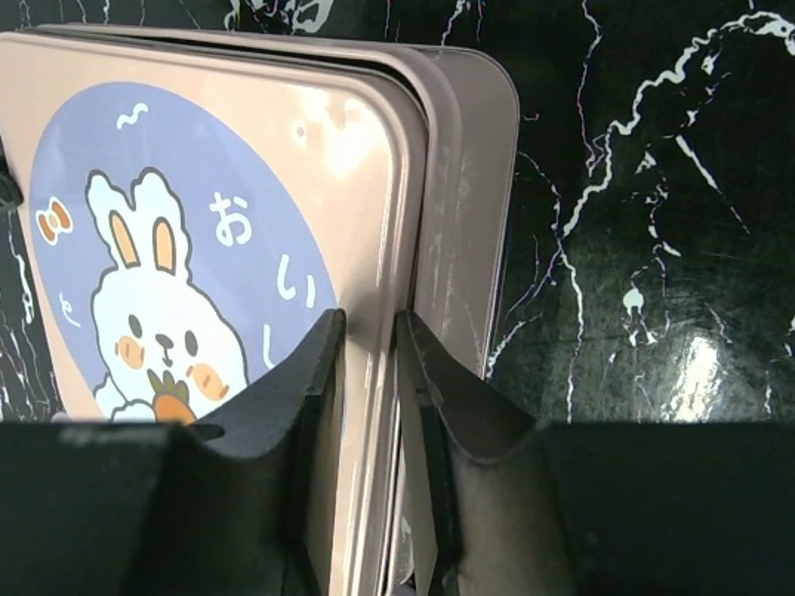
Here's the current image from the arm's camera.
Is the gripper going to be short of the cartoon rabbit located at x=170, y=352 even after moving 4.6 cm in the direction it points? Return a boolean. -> False
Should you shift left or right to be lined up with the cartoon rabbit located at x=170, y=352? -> left
